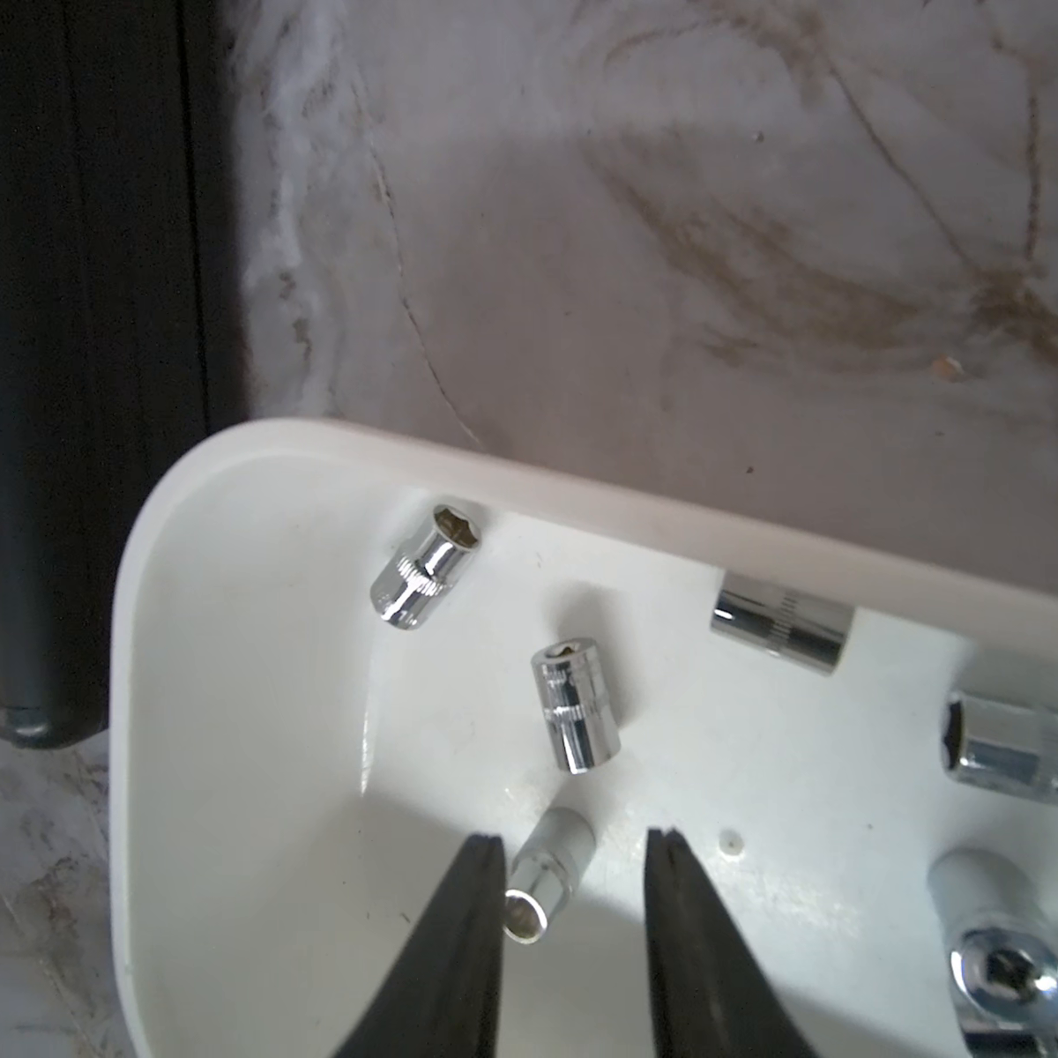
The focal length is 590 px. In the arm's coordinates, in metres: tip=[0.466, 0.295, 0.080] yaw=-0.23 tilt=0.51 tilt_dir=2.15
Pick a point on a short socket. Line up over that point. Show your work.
Short socket: pixel (427, 563)
Going straight down, the gripper lands at: (664, 721)
Gap right in the picture ≈ -0.056 m
Gap up in the picture ≈ 0.035 m
Picture right, in the arm's axes = (cos(yaw), sin(yaw)) = (cos(-0.23), sin(-0.23)) = (0.974, -0.228)
Picture up, in the arm's axes = (-sin(yaw), cos(yaw)) = (0.228, 0.974)
Move = gap right · picture right + gap up · picture up = -0.056 · (0.974, -0.228) + 0.035 · (0.228, 0.974) = (-0.047, 0.047) m
New position = tip + move = (0.466, 0.295) + (-0.047, 0.047) = (0.419, 0.342) m
Distance to move = √((-0.047)² + 0.047²) = 0.066 m
Already lined up (within 0.02 m)? 0.066 ≥ 0.02, so no
